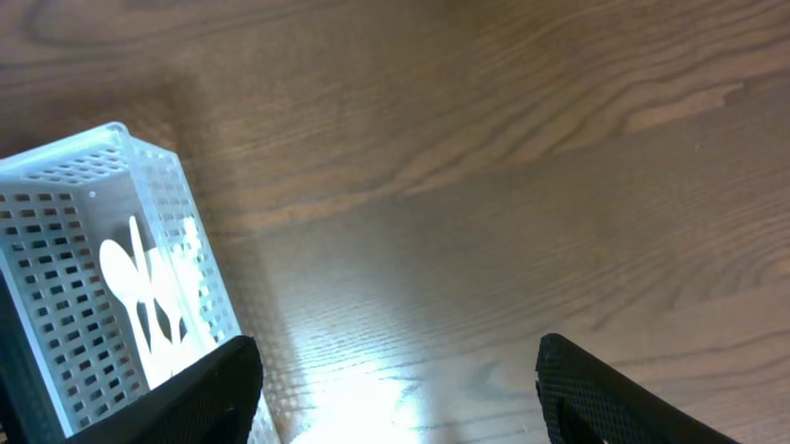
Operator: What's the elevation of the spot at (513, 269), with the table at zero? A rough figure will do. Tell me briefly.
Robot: Its height is 0 in.
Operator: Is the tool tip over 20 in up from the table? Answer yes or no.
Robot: no
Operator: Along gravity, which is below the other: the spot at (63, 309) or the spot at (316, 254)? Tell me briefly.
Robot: The spot at (316, 254) is lower.
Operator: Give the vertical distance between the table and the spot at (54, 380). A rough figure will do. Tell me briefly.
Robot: It's 4 in up.
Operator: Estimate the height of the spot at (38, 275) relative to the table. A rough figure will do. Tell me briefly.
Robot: It's 3 in up.
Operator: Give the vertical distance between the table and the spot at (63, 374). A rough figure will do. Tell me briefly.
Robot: It's 3 in up.
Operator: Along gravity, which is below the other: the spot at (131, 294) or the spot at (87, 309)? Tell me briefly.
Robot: The spot at (131, 294) is lower.
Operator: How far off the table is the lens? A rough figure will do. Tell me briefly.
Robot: It's 15 in up.
